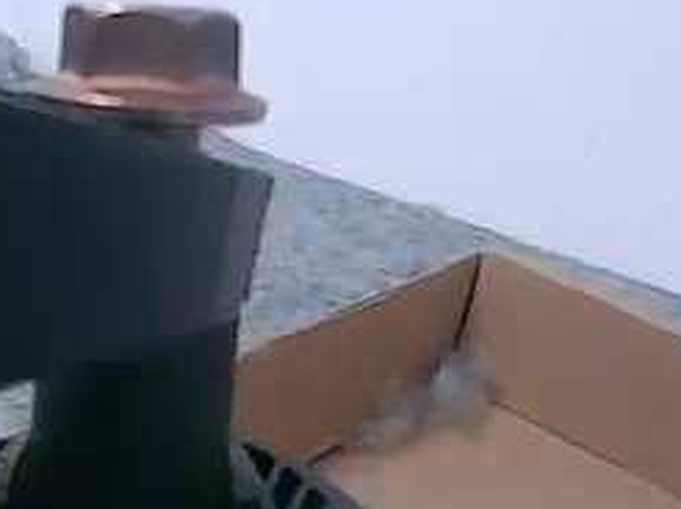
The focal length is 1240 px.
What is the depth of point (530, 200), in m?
0.458
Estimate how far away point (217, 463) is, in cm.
12.0
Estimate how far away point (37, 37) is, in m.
0.556
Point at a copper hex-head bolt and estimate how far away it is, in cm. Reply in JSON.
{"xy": [145, 62], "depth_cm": 10.8}
